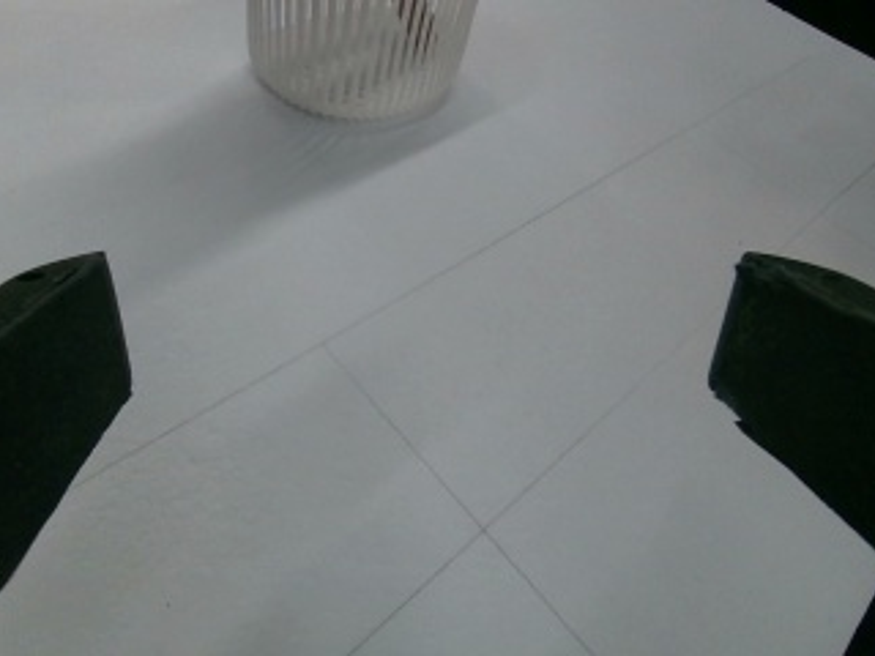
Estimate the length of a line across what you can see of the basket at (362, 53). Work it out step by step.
True size ≈ 11.3 cm
Opposite edges: (252, 61), (460, 61)
Size in the image = 460 - 252 = 208 px
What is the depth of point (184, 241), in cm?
25.5
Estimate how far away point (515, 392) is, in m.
0.241
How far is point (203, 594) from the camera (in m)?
0.179
